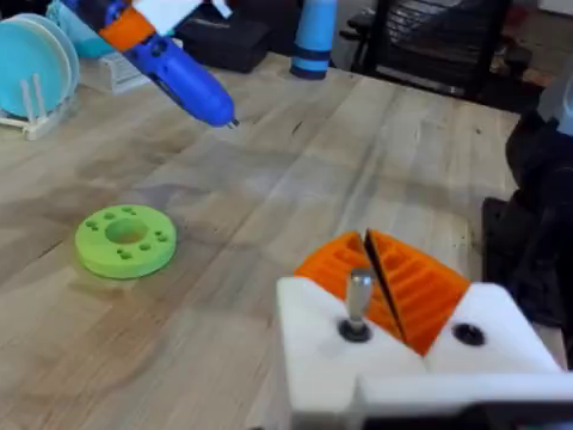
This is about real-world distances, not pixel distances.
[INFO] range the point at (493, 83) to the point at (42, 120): 1531 mm.
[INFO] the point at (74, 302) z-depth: 342 mm.
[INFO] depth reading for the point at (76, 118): 597 mm.
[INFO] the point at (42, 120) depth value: 544 mm.
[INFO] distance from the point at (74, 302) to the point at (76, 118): 350 mm.
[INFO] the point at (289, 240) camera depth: 450 mm.
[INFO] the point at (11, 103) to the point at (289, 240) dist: 414 mm.
